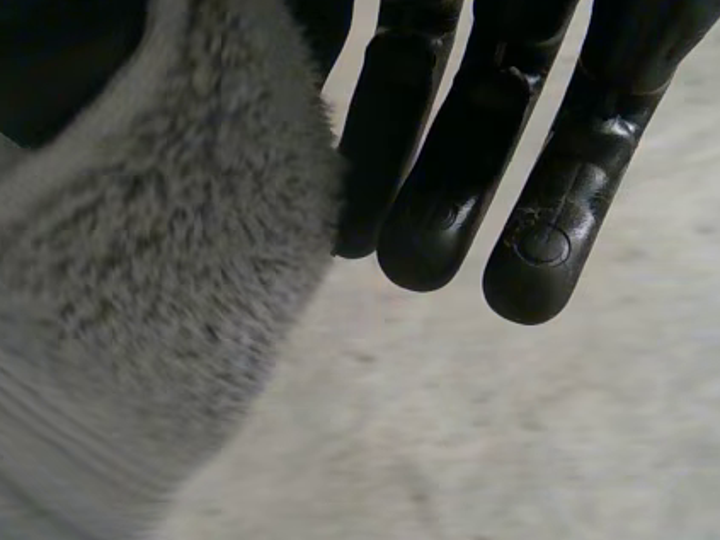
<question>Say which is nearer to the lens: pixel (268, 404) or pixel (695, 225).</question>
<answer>pixel (268, 404)</answer>
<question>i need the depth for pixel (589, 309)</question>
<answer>roughly 65 cm</answer>
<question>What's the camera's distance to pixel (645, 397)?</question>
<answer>roughly 63 cm</answer>
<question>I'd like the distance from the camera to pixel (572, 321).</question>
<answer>roughly 64 cm</answer>
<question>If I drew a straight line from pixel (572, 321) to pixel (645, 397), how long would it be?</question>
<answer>roughly 10 cm</answer>
